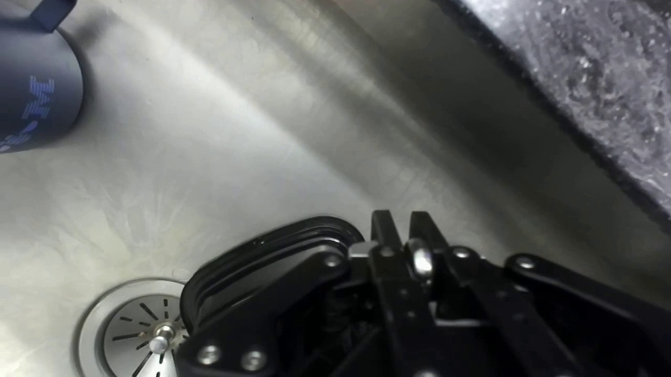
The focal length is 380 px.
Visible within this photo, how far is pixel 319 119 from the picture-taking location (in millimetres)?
293

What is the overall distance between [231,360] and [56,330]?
0.997 feet

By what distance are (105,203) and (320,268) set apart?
0.24m

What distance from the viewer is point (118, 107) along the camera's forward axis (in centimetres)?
27.8

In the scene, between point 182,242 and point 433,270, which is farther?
point 182,242

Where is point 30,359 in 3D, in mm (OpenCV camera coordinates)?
(-239, 133, 302)

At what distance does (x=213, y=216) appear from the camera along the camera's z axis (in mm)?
300

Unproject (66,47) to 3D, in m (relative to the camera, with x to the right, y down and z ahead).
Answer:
(-0.177, -0.094, 0.254)

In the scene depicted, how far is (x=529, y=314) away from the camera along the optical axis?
90 mm

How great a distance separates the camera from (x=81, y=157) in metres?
0.28

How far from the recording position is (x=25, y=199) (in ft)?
0.93

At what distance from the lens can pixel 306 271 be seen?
0.375ft

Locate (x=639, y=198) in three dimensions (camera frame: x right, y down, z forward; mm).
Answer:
(126, 3, 159)

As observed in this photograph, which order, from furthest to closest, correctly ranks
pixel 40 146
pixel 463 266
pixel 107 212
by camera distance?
pixel 107 212, pixel 40 146, pixel 463 266

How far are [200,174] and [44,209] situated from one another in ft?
0.38

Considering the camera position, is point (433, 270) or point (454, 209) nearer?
point (433, 270)

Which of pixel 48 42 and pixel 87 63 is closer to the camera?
pixel 48 42

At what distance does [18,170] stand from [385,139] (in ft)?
0.89

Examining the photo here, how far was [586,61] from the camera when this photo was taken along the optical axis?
147mm

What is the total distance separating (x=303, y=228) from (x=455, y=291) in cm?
19.5

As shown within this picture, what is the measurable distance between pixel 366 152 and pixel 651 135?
17.9 cm

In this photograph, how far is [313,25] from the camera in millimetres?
275

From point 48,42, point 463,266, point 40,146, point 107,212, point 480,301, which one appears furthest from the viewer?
point 107,212
